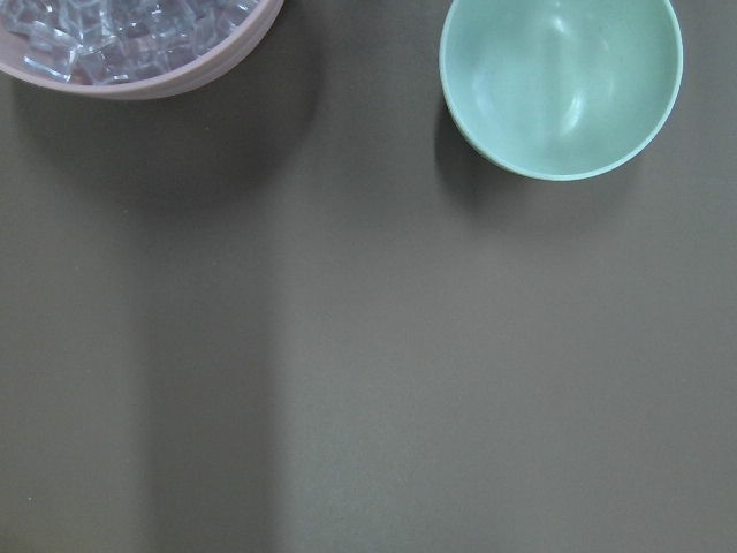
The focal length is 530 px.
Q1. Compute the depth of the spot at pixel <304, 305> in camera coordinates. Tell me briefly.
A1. Around 0.356 meters.

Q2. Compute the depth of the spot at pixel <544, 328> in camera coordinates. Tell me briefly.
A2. Around 0.359 meters.

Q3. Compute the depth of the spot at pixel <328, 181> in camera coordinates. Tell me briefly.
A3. Around 0.354 meters.

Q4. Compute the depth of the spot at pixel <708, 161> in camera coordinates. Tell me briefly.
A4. Around 0.357 meters.

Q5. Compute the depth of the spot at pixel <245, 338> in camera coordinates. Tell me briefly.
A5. Around 0.356 meters.

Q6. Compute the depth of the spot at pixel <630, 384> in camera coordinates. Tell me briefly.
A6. Around 0.361 meters.

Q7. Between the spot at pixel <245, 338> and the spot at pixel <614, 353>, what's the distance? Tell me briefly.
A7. Close to 0.248 meters.

